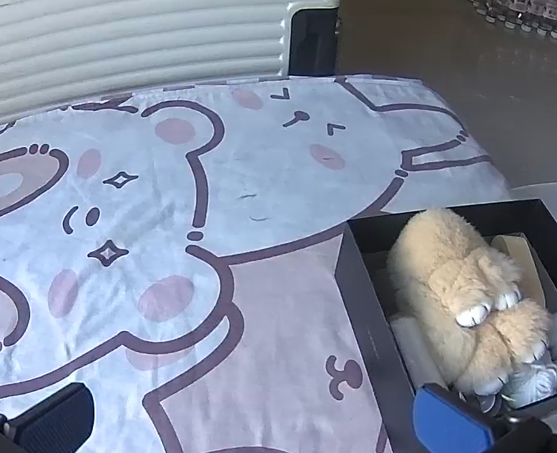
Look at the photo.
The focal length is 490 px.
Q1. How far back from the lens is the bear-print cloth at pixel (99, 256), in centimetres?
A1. ~42.3 cm

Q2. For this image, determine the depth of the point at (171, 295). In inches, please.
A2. ~15.7 in

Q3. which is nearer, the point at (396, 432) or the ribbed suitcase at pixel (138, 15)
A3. the point at (396, 432)

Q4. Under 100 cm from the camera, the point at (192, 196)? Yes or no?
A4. yes

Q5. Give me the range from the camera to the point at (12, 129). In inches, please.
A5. ~21.8 in

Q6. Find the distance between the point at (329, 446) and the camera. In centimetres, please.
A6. ~31.8 cm

